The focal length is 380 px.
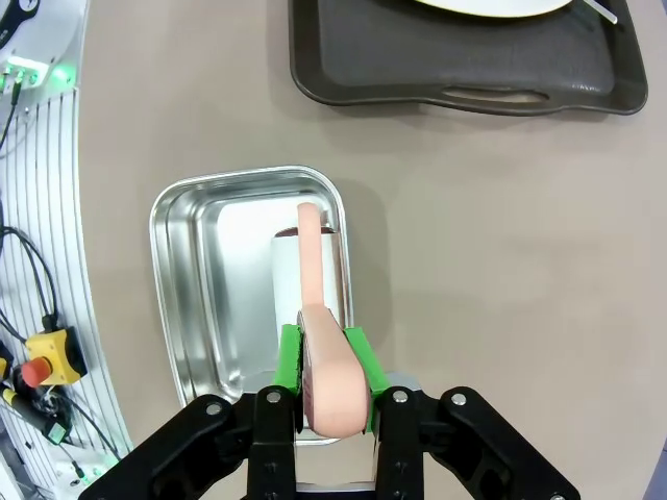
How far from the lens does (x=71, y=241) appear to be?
1.486ft

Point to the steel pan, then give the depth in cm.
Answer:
(179, 282), 25.6 cm

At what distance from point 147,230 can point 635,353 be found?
0.449 m

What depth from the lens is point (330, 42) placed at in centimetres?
25.2

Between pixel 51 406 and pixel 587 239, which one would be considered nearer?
pixel 587 239

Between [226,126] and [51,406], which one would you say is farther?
[51,406]

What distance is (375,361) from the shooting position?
5.01 inches

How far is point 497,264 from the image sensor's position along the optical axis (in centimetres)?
26.7

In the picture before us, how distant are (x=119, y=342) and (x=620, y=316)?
0.452 meters

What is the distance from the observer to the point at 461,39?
0.800 ft

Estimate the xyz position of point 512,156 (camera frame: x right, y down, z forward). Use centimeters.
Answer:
(13.2, -7.4, 25.5)

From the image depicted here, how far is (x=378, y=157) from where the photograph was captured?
26.5cm

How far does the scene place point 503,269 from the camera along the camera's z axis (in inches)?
10.49

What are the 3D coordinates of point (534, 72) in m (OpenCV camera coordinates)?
(0.154, -0.142, 0.241)

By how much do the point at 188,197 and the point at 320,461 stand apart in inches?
9.74

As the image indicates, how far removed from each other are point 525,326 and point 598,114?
0.614 feet

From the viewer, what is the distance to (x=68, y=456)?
0.502 metres
